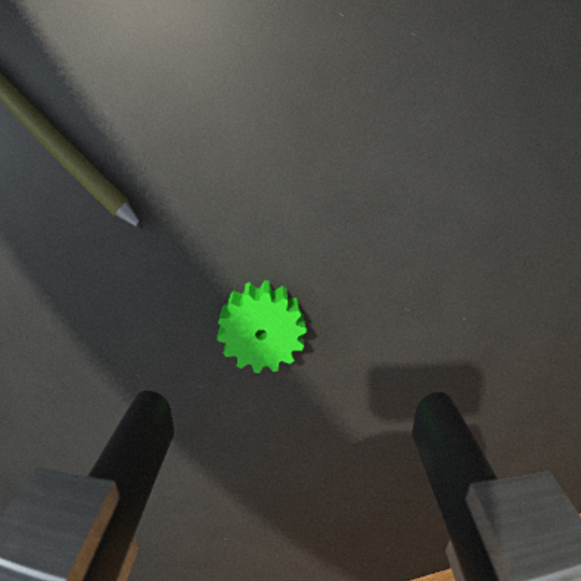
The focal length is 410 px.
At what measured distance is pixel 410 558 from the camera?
0.940 ft

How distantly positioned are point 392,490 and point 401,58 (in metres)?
0.26

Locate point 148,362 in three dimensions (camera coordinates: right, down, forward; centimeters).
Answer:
(-7.7, 3.9, 21.2)

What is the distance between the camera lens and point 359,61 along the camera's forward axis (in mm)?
167

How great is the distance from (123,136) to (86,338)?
0.11m

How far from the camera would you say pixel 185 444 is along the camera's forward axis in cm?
23.2

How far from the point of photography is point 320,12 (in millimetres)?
159

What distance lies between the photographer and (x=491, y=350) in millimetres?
221

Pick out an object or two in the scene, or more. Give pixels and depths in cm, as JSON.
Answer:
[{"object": "gear", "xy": [257, 317], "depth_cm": 18.7}, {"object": "pen", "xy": [53, 140], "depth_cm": 16.2}]

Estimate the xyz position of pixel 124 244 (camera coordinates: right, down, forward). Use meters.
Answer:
(-0.082, -0.023, 0.191)

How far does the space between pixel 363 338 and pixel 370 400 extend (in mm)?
41

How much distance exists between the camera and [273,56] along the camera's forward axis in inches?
6.51

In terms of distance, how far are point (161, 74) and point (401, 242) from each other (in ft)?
0.46

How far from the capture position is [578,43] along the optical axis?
162mm

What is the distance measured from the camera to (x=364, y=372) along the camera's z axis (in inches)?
8.67
